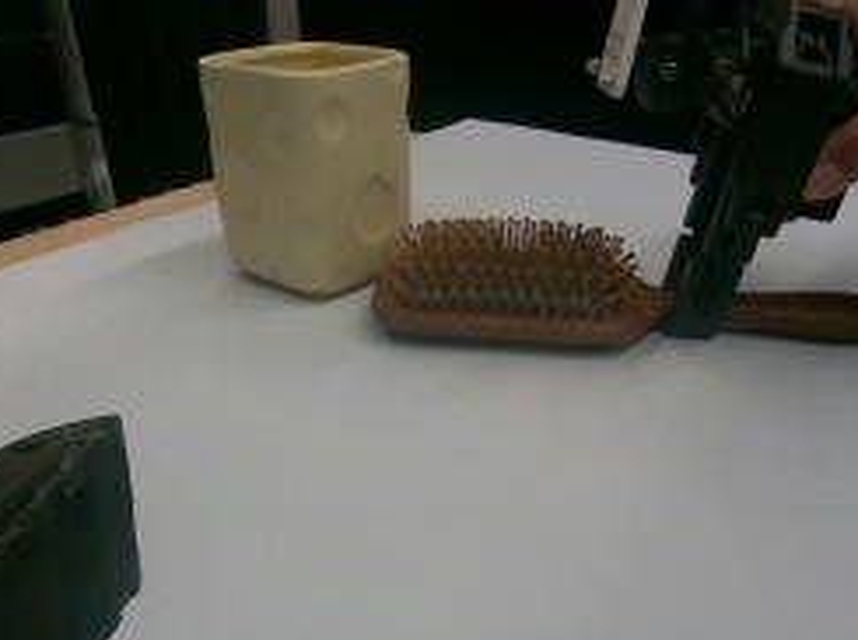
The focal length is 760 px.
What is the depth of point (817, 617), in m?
0.219
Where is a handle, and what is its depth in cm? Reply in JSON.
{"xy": [817, 316], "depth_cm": 35.3}
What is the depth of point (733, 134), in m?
0.335
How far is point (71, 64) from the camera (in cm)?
169.7
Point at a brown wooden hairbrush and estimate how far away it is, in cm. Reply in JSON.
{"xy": [527, 281], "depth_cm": 34.6}
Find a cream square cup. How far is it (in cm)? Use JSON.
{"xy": [306, 99], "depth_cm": 33.5}
